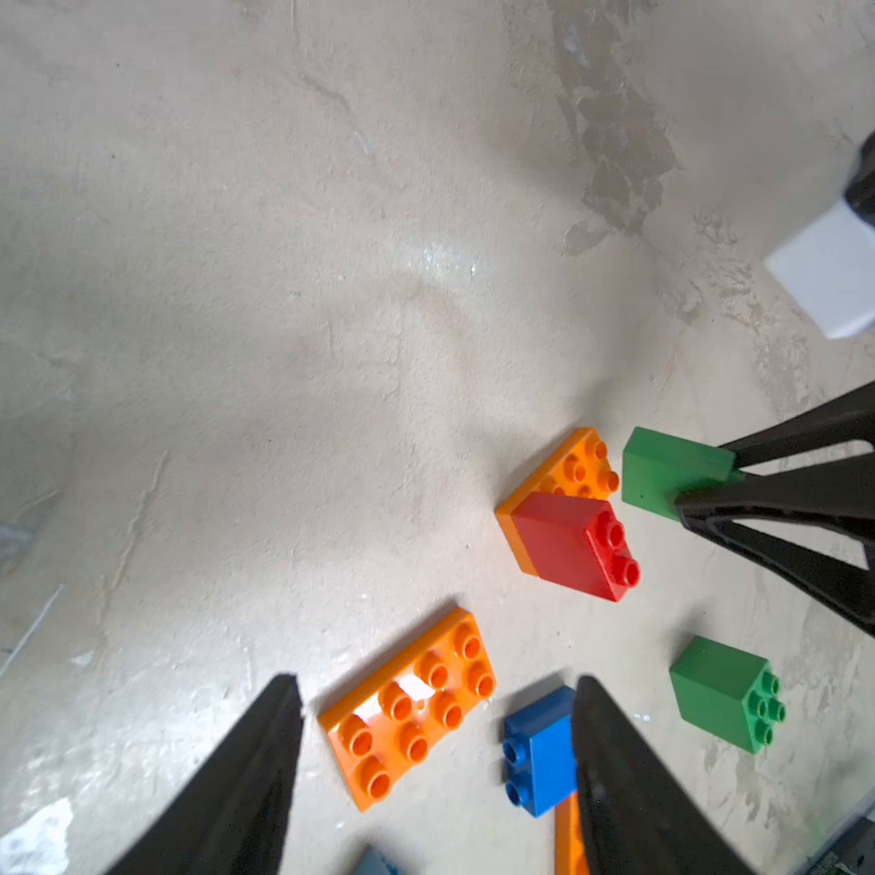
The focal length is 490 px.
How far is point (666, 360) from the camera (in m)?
0.270
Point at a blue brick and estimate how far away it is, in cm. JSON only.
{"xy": [537, 749], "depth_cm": 19.1}
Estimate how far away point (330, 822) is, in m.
0.160
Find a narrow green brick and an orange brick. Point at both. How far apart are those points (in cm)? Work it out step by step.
Narrow green brick: at (722, 679), depth ≈ 25.1 cm
Orange brick: at (397, 715), depth ≈ 16.3 cm
Difference in the image plane ≈ 16.3 cm
Depth difference = 25.1 - 16.3 = 8.8 cm
Distance = √(difference in the image plane² + depth difference²) = √(16.3² + 8.8²) = 18.5 cm
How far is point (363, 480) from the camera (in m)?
0.170
